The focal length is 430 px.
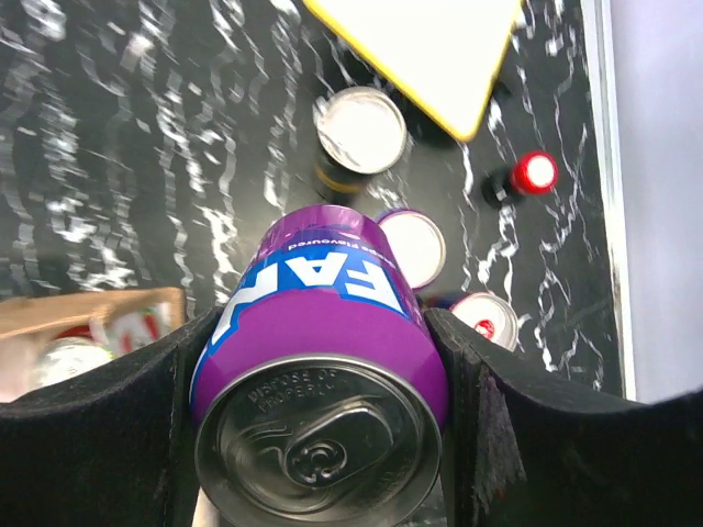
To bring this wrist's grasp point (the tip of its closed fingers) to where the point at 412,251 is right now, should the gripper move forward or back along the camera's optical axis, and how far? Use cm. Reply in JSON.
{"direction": "forward", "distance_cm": 16.4}

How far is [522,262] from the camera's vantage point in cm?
44.2

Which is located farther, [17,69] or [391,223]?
[17,69]

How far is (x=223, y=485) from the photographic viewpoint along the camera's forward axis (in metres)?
0.097

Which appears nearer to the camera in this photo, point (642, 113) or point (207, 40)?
point (207, 40)

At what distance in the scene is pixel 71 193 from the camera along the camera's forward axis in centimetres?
39.4

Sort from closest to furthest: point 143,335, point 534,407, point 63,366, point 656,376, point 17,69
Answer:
1. point 534,407
2. point 63,366
3. point 143,335
4. point 17,69
5. point 656,376

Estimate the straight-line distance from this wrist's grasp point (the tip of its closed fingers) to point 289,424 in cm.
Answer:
6.0

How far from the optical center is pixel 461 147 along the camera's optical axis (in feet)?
1.436

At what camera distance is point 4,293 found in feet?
1.262

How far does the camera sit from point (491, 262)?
43.8 centimetres

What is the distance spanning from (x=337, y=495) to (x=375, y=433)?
0.066ft

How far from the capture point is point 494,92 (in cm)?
44.2

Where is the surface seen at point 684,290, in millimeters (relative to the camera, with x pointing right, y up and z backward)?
(329, -23, -423)

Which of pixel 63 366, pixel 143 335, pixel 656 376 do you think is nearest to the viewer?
pixel 63 366

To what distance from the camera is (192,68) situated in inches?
16.10

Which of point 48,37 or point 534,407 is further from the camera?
point 48,37

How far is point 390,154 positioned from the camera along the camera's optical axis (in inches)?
10.99

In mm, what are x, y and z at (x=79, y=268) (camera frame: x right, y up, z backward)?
(-250, -1, -393)

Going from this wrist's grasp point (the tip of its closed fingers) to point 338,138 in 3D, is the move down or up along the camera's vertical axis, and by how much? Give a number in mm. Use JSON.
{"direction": "up", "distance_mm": 99}

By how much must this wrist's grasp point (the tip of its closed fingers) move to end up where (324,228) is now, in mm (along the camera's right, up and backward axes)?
(-2, 30, -4)

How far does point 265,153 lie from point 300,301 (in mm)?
342

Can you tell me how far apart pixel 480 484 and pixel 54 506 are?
83mm

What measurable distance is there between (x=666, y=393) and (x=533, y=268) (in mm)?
190

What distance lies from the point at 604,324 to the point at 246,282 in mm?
441

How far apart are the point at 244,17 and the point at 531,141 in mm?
313

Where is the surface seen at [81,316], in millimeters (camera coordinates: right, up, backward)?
(-160, -29, -253)
